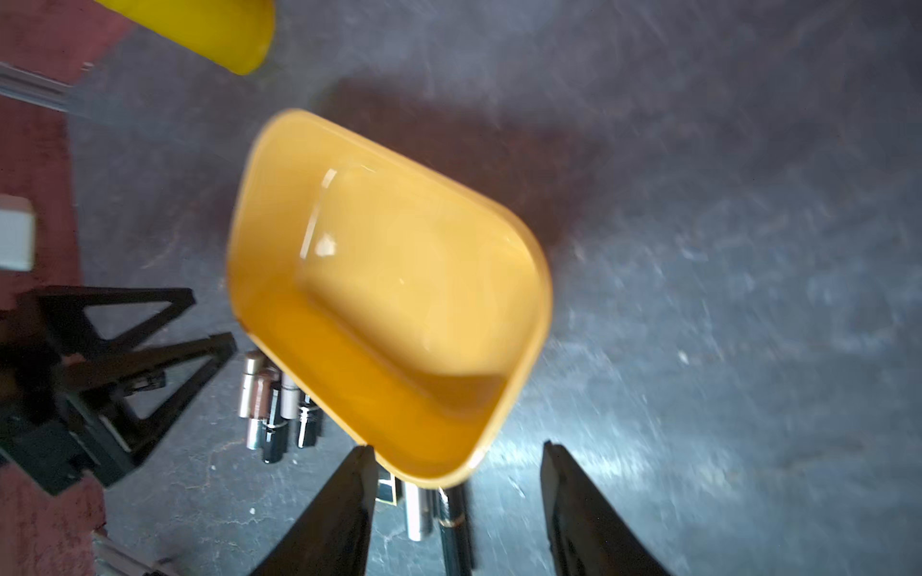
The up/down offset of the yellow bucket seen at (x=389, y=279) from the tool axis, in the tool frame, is 3.2 cm down.
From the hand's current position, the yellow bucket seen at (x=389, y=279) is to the left.
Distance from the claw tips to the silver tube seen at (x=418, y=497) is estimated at 19.0 cm.
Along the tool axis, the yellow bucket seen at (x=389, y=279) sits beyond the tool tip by 18.2 cm.
